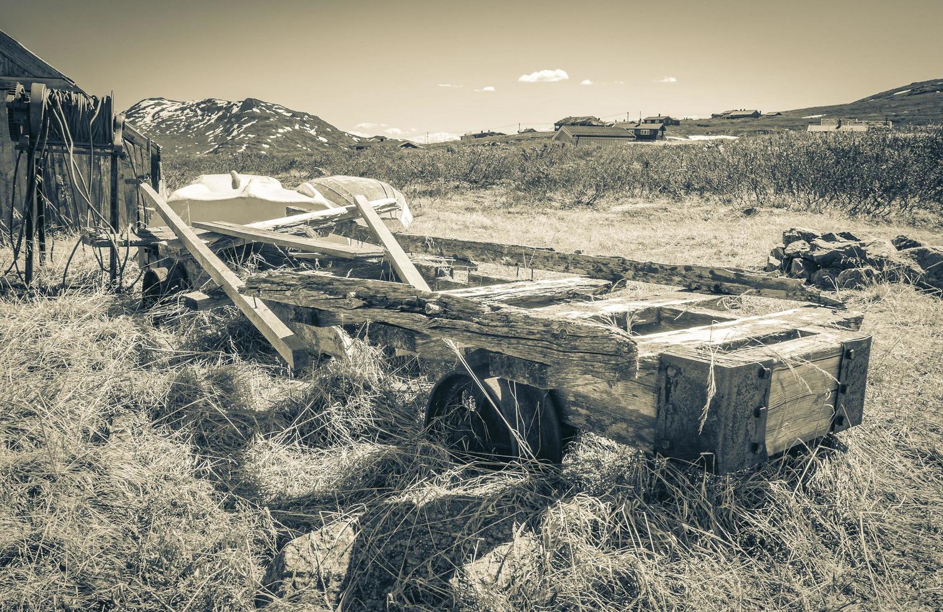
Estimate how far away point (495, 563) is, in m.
2.256
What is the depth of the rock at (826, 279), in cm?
740.6
